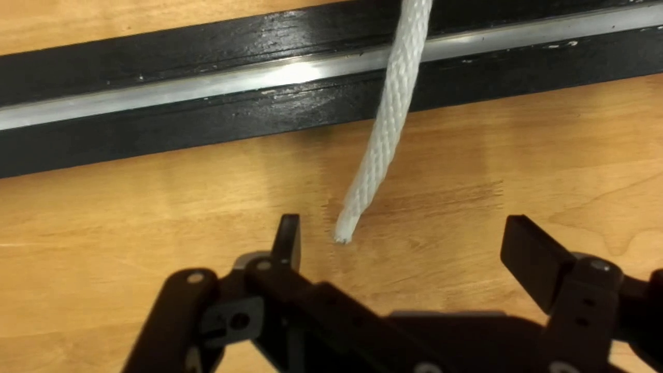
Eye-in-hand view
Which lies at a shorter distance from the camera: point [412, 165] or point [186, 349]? point [186, 349]
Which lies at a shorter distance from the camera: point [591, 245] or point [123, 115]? point [123, 115]
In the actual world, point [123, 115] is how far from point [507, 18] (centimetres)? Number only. 22.9
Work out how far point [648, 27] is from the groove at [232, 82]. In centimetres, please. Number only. 24.4
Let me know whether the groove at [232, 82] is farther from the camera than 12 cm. yes
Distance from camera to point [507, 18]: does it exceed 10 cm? yes
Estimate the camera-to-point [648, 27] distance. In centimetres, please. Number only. 22.2
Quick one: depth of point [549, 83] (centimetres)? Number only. 22.3
